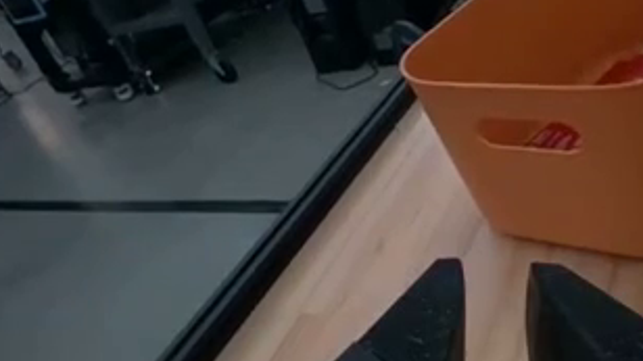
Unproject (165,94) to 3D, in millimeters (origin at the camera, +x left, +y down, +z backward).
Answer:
(815, -463, -3848)

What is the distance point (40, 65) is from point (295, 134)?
6.572 ft

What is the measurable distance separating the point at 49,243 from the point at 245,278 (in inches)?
98.76

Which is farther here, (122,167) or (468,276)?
(122,167)

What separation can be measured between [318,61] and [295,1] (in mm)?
302

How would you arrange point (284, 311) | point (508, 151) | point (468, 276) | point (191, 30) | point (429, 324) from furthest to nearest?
point (191, 30), point (284, 311), point (468, 276), point (508, 151), point (429, 324)

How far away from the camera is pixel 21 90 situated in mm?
4881

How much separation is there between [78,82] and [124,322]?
236.5 cm

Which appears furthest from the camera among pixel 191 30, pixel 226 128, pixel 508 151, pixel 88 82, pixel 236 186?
pixel 88 82

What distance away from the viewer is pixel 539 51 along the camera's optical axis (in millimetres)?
464

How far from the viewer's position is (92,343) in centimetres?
206.6

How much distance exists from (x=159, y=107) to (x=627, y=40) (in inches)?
132.04

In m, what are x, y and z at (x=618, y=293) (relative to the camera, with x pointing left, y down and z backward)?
(-0.153, 0.058, -0.328)

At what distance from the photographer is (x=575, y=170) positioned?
0.318m

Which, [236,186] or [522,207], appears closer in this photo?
[522,207]

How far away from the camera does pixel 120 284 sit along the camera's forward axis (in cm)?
229.0

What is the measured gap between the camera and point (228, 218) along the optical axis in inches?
94.69

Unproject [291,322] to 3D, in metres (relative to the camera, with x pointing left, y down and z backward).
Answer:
(0.017, 0.086, -0.419)

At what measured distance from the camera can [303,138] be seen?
2713 millimetres

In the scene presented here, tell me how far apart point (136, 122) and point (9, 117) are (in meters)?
1.345

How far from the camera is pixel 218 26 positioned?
4350 millimetres

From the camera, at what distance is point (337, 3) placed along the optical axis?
301.1cm

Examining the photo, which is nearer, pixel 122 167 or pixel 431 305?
pixel 431 305
